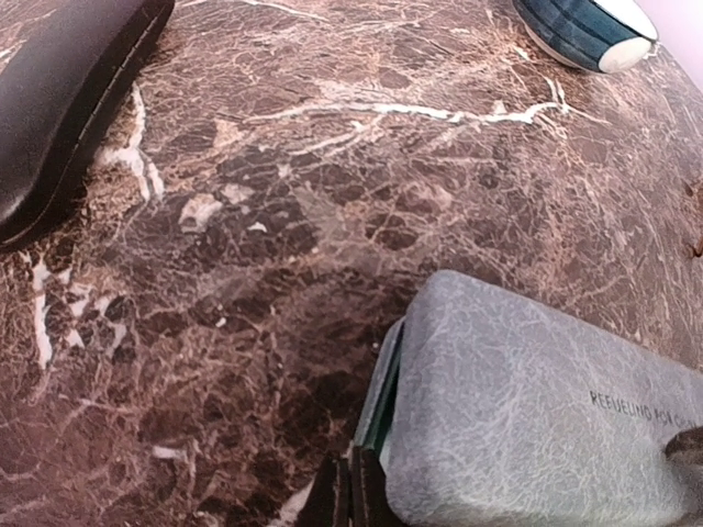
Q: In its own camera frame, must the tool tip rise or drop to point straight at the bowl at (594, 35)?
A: up
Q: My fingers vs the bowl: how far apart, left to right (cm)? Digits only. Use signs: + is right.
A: 14.8
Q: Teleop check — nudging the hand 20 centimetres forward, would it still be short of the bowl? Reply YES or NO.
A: NO.
